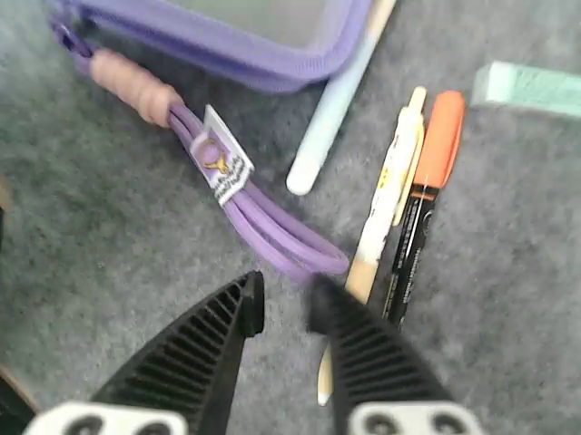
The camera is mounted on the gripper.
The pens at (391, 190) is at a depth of 17.3 cm.
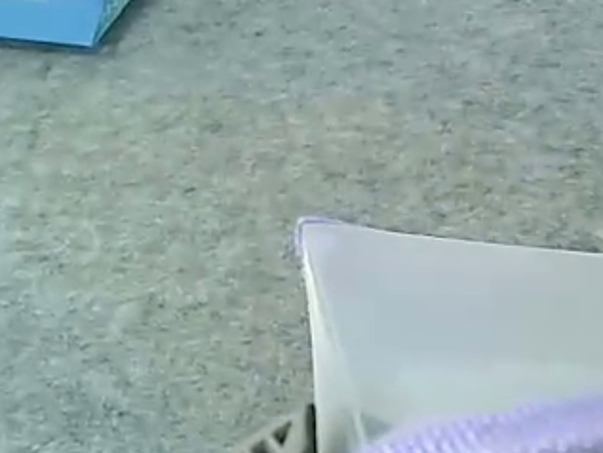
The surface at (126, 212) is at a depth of 35.5 cm.
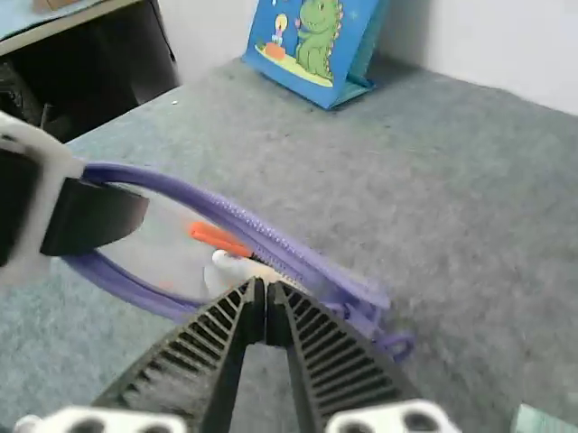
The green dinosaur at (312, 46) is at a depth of 50.3 cm.
